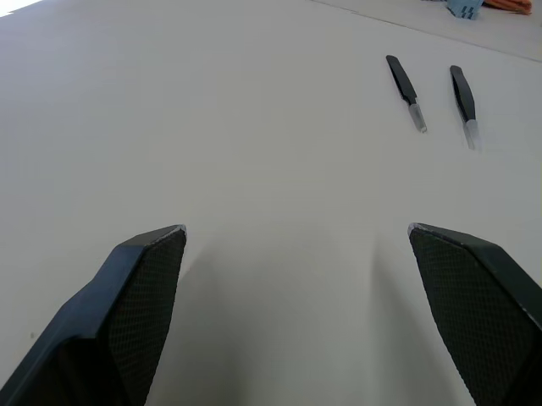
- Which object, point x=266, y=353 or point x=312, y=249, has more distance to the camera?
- Between point x=312, y=249 and point x=266, y=353, the one that lies farther from the camera is point x=312, y=249.
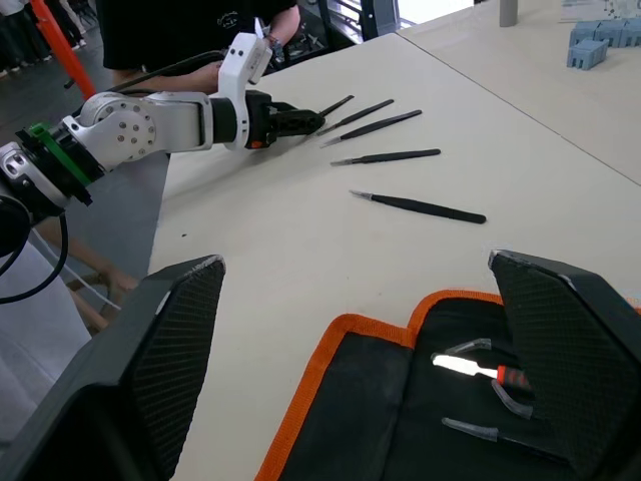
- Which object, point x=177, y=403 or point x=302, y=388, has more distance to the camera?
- Between point x=302, y=388 and point x=177, y=403, the one that lies farther from the camera is point x=302, y=388.
